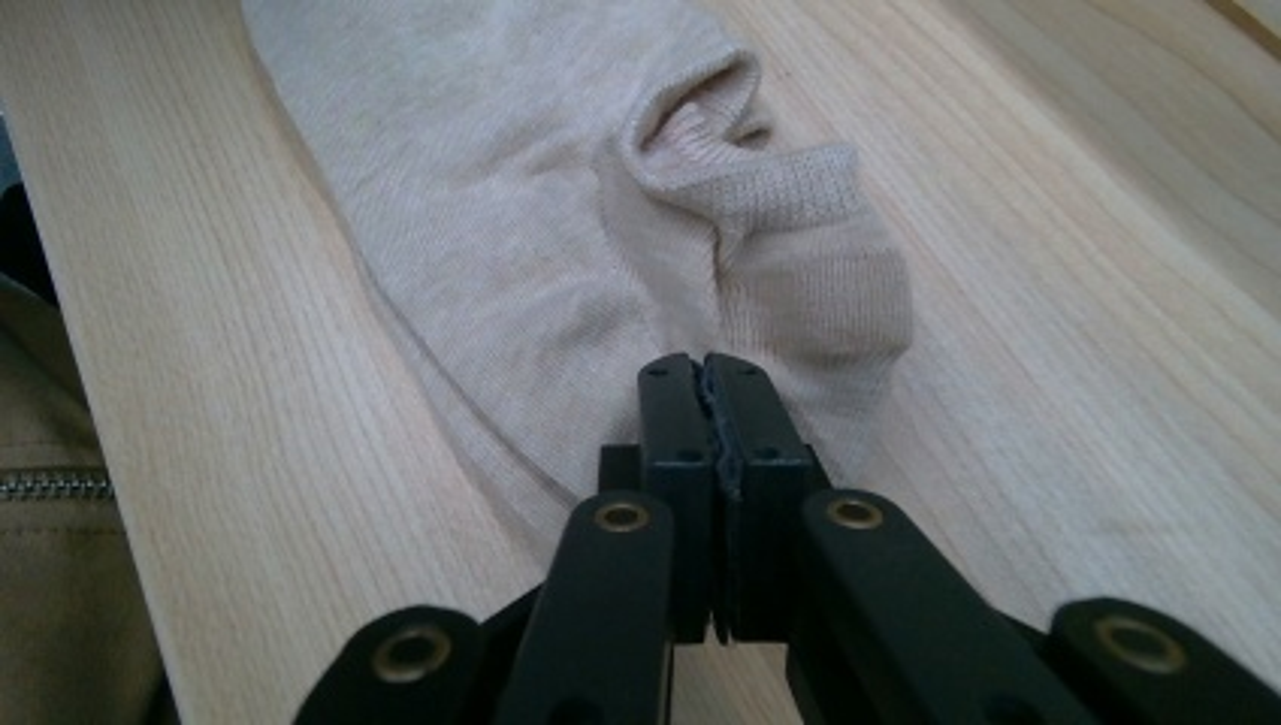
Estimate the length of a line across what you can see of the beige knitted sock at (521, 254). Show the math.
Actual size ≈ 8.6 cm
Opposite edges: (387, 320), (762, 138)
Size in pixels = √((762 - 387)² + (320 - 138)²) = 417 px
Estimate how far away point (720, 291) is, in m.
0.103
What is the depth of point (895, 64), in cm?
14.1
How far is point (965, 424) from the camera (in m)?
0.115
